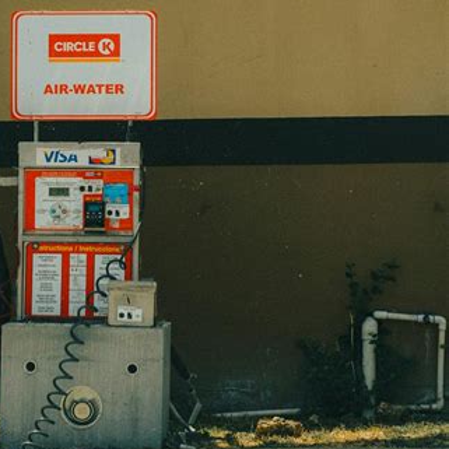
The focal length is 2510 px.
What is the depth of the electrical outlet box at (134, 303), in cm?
1421.9
